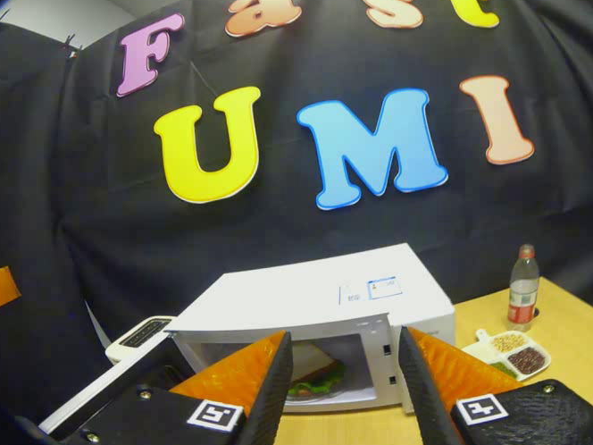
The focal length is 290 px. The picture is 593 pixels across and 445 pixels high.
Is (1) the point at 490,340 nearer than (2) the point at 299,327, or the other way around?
(2) the point at 299,327

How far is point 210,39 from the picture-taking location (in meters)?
0.634

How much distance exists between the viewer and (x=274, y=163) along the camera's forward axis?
67.8 cm

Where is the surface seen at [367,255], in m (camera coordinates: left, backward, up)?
(-0.138, -0.542, -0.073)

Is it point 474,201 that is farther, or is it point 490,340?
point 474,201

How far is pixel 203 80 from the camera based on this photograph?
65.3cm

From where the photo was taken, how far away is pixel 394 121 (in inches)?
25.14

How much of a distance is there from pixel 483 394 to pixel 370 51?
805mm

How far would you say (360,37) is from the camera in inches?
23.73

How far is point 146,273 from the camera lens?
72.8 centimetres

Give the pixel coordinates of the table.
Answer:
(570,370)

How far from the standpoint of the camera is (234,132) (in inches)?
26.03

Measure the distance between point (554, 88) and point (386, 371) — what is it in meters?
0.971

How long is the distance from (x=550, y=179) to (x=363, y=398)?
2.640ft

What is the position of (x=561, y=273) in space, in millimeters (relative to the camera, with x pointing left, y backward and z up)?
(-798, -578, -193)

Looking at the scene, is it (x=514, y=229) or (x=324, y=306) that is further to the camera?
(x=514, y=229)

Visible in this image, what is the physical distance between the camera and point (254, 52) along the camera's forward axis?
0.629 metres

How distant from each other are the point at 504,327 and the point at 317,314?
469 millimetres
